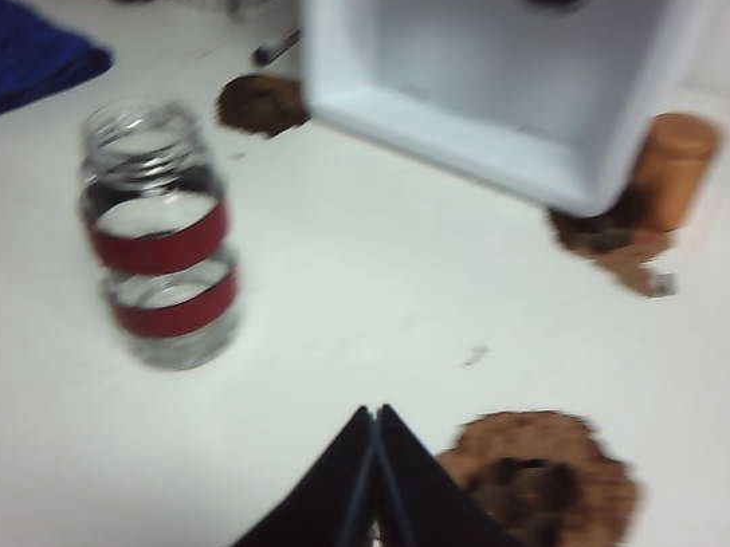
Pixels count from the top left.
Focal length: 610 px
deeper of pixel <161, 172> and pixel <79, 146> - Pixel <79, 146>
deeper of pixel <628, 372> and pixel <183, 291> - Pixel <628, 372>
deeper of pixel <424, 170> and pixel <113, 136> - Pixel <424, 170>
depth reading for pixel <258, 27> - 61.9 cm
